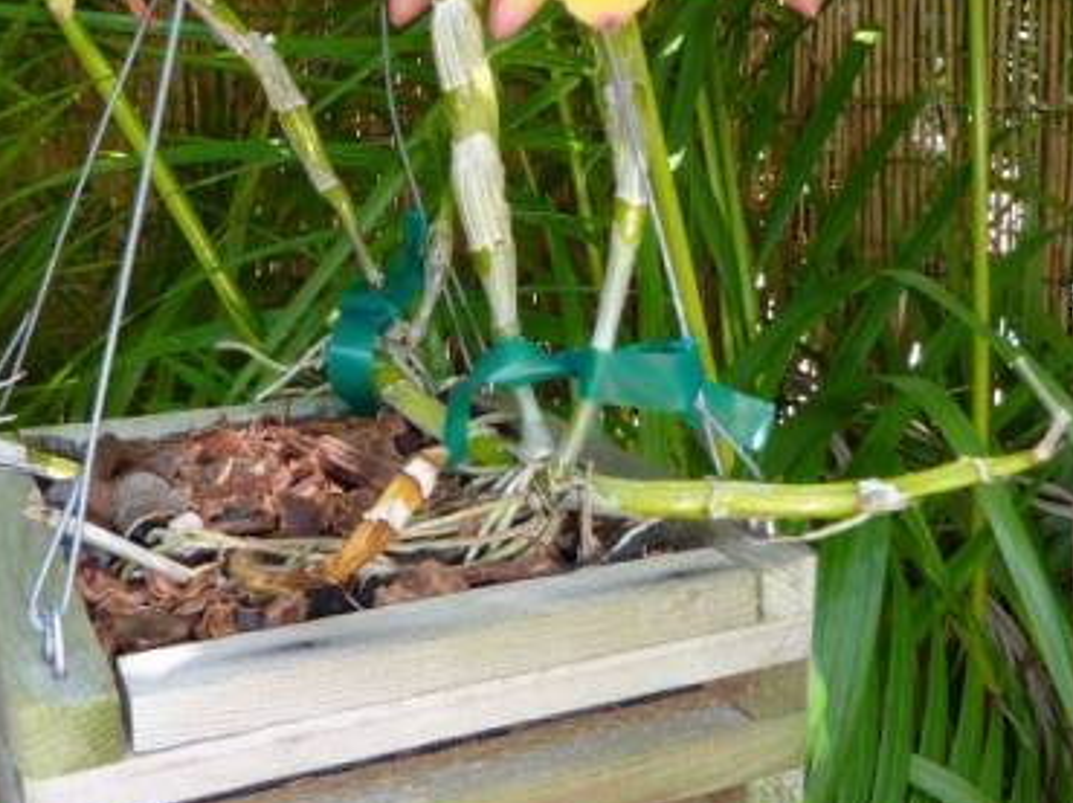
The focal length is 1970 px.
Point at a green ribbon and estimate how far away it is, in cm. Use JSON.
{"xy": [616, 387], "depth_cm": 57.8}
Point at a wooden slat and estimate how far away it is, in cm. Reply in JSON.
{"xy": [401, 723], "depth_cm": 55.8}
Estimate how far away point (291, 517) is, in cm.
66.2
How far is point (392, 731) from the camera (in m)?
0.558
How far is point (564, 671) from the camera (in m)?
0.580
